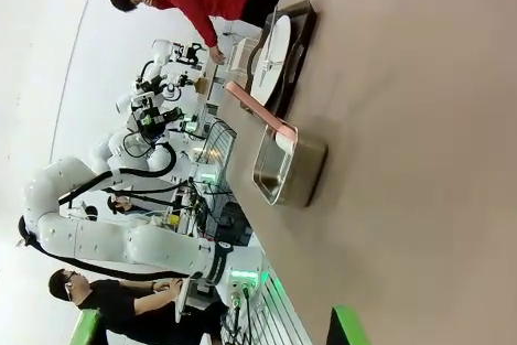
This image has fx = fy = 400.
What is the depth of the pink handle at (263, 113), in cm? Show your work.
Real span ≈ 13.8 cm
Edge pixels: (227, 84), (296, 139)
Apparent span = √((296 − 227)² + (139 − 84)²) = 88 px
Depth = focal length × real span ÷ apparent span = 400 × 13.8 ÷ 88 = 62.7 cm
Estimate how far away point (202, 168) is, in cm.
245.0
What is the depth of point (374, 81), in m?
0.495
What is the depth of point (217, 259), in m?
1.129
